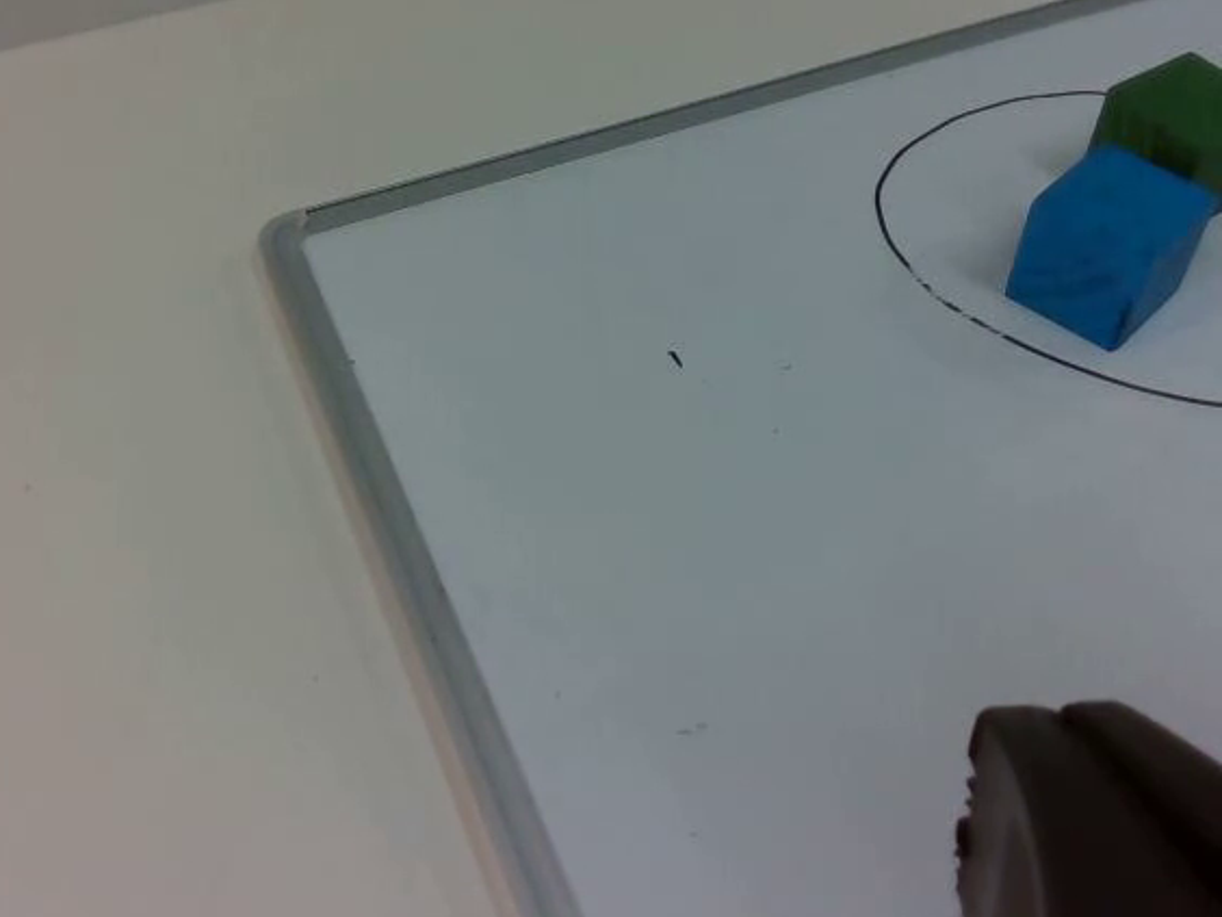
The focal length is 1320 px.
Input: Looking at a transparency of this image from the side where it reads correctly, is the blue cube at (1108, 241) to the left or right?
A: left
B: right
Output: B
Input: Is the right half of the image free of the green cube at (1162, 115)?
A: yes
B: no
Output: B
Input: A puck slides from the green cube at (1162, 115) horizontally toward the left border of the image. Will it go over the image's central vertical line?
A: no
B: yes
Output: B
